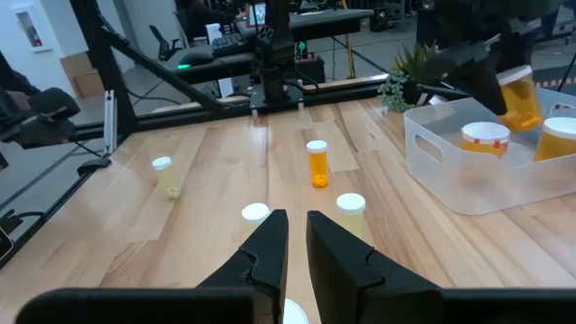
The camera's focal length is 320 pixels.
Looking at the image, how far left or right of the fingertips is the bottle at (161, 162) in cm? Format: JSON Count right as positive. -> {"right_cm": -16.3}
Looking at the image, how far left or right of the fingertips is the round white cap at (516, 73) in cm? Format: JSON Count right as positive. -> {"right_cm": 26.0}
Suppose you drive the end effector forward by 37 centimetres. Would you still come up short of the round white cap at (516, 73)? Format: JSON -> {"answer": false}
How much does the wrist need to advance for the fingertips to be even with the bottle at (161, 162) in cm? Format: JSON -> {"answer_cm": 31.0}
